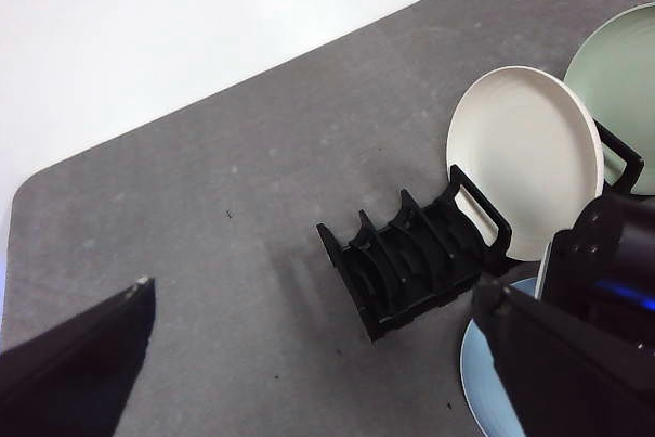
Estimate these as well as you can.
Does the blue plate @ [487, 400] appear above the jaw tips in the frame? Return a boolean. False
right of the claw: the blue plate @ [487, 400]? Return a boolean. True
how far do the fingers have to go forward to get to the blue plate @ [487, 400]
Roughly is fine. 26 cm
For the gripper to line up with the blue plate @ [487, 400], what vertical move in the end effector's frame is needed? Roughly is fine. Down 28 cm
